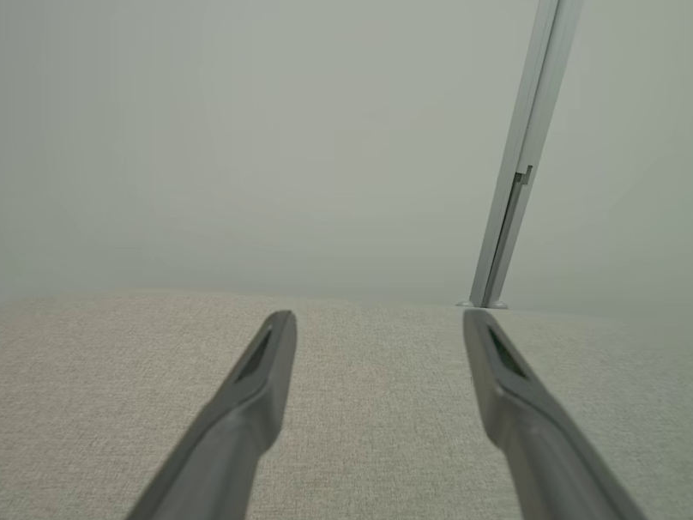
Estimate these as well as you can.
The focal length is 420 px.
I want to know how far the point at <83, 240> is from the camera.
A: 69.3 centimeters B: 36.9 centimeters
A
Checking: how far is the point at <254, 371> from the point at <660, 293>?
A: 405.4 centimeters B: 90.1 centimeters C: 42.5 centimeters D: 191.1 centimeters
B
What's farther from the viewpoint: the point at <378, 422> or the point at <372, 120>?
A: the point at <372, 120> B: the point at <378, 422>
A
